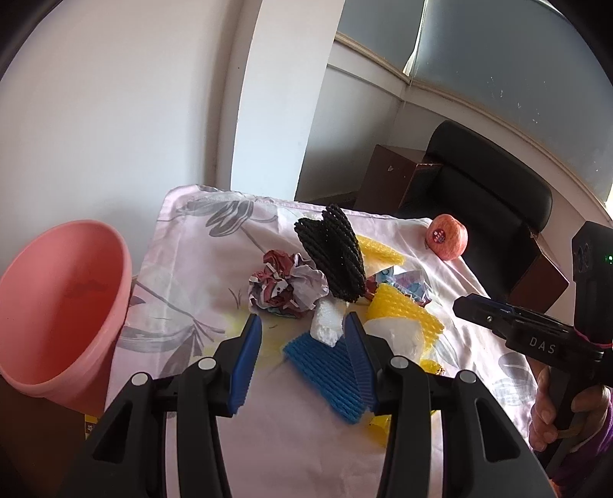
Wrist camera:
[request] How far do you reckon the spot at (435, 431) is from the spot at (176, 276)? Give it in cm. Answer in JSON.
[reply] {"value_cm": 30.2}
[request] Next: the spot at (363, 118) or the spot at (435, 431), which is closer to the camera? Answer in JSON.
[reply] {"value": "spot at (435, 431)"}
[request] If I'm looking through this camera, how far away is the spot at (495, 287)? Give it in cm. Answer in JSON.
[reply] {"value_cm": 63.0}
